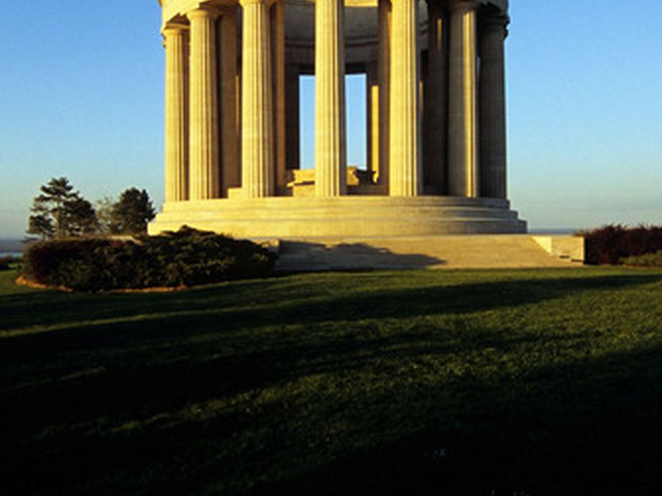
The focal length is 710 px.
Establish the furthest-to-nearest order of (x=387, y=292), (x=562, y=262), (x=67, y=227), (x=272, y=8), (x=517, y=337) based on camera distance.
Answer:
1. (x=67, y=227)
2. (x=272, y=8)
3. (x=562, y=262)
4. (x=387, y=292)
5. (x=517, y=337)

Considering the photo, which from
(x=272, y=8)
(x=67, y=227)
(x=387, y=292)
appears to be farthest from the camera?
(x=67, y=227)

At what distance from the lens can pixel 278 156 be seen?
36592 millimetres

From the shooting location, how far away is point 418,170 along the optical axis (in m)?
33.8

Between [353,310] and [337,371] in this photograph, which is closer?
[337,371]

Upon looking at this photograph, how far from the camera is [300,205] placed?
31.7 metres

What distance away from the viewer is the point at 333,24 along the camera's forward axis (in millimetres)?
32911

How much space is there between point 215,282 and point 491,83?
22.1 metres

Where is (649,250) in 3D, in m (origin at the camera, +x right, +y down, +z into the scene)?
(12.97, 0.14, 31.33)

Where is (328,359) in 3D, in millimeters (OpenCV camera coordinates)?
(-56, 1613, 10359)

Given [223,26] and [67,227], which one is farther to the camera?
[67,227]

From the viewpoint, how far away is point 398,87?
3374 centimetres

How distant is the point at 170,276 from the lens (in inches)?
852

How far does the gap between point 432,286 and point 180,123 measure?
23.3m

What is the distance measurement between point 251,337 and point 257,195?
22.2 metres

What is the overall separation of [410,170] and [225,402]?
87.0 feet

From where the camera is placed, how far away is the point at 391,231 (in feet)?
102

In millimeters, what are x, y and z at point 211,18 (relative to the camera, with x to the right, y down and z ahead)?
(-6001, -11537, 35431)

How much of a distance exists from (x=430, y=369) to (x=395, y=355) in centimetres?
95

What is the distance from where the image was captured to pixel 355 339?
38.8ft

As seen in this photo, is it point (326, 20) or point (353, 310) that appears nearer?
point (353, 310)

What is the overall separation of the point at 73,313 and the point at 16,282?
35.5 ft

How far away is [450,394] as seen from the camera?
842cm
